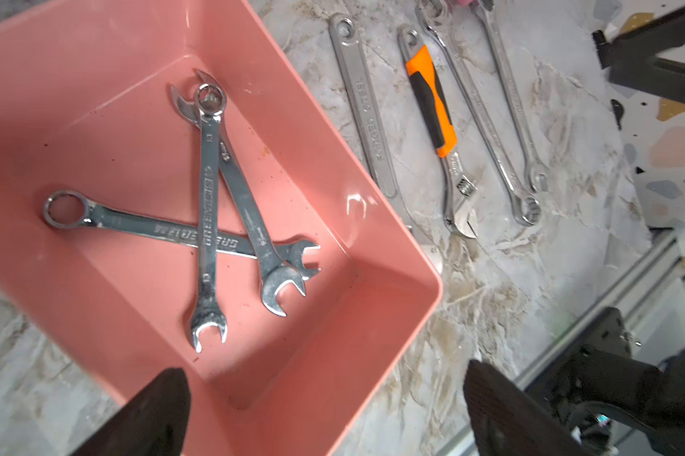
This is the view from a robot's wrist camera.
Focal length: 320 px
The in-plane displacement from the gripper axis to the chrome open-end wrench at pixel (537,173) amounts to 25.3 cm right and 5.9 cm down.
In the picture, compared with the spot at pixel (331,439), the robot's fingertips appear higher.
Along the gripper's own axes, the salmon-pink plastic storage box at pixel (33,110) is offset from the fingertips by 15.0 cm left, 5.3 cm up and 10.3 cm forward.
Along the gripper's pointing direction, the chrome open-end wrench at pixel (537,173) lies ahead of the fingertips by 29.6 cm.
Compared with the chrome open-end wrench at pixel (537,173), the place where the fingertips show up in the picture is lower.
